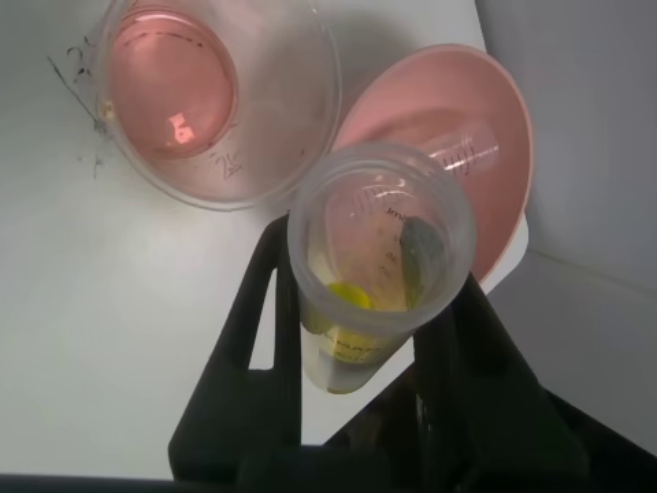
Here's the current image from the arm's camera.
How far does the pink bowl at (498,95) sit from the point at (59,199), in cm? Tell me briefly. Answer: Around 24.1 cm, point to point.
Work out how far the point at (572,207) is from the camera's viewpoint. Answer in cm. Tell me briefly. Answer: Maybe 36.7 cm.
The pink bowl at (498,95) farther than the point at (59,199) by, in cm? Answer in a sentence. Answer: It's 4.1 cm deeper.
